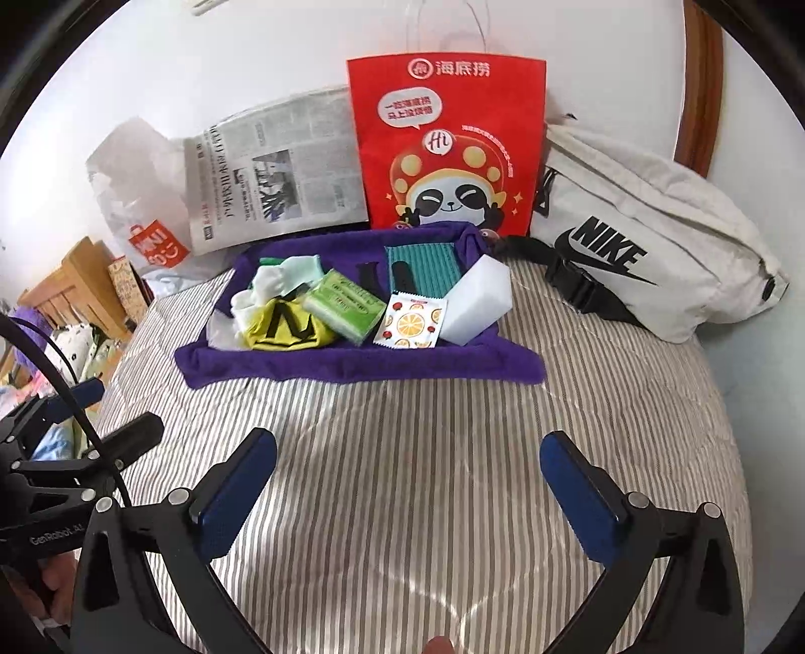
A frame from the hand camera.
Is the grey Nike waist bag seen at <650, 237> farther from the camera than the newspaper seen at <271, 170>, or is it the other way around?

Looks like the newspaper.

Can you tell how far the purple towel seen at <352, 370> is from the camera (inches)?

11.4 in or so.

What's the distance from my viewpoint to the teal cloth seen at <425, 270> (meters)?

Looks like 0.366 m.

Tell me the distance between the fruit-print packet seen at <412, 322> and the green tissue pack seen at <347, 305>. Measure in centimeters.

It's about 6.8 cm.

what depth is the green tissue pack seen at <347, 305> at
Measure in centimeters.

The depth is 30.7 cm.

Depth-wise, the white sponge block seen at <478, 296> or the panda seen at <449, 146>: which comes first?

Should be the white sponge block.

